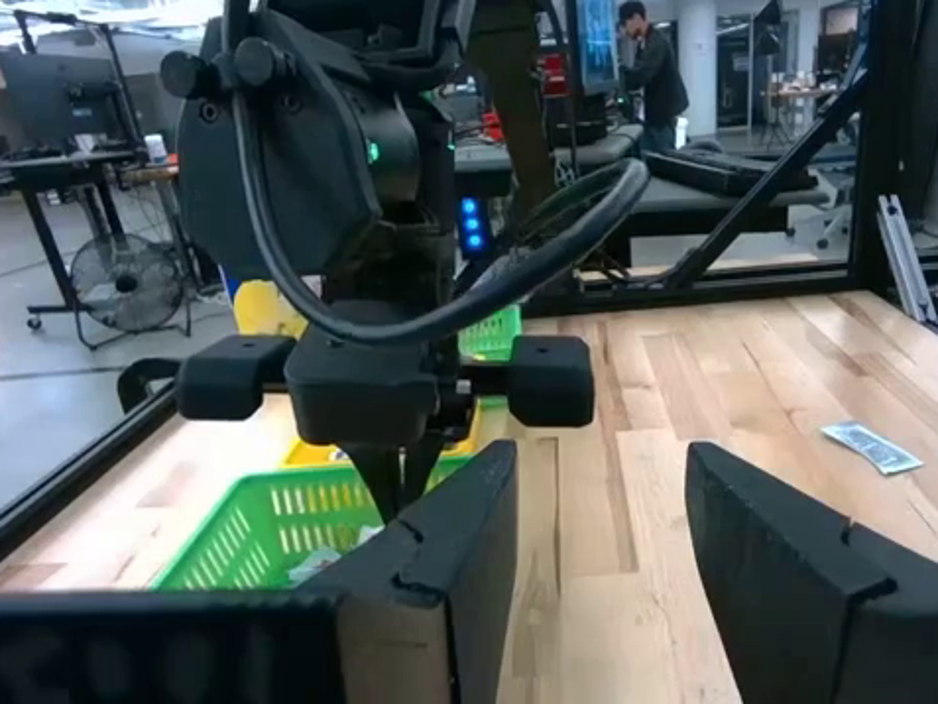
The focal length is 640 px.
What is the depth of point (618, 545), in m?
0.402
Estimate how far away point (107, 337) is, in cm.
341.4
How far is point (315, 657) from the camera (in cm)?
3.6
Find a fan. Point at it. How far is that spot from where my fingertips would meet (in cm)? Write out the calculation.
Where the fingertips would meet: at (606, 468), depth: about 11.0 cm
Fan: at (128, 280), depth: about 341.7 cm
Ahead = object depth - fingertip depth = 341.7 - 11.0 = 330.7 cm
Right of the fingertips: about -227.1 cm
Down from the fingertips: about -43.3 cm
Straight-line distance = sqrt(ahead^2 + right^2 + down^2) = sqrt(330.7^2 + (-227.1)^2 + (-43.3)^2) = 403.5 cm
